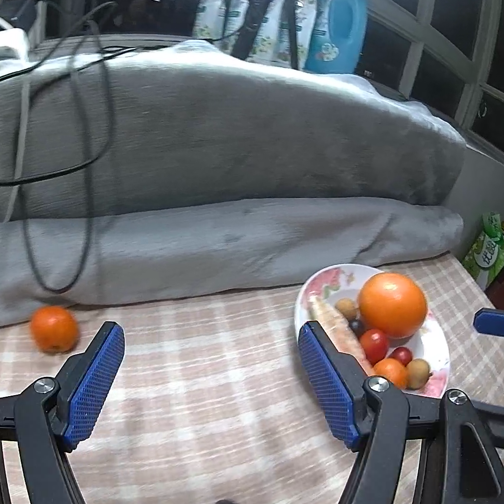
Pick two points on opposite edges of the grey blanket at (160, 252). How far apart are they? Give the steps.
Real span ≈ 7.9 cm
Edges: (157, 211), (165, 298)
Span in the image = √((165 - 157)² + (298 - 211)²) = 87 px
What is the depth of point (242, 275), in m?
0.278
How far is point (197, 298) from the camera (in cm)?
28.1
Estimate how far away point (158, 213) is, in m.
0.255
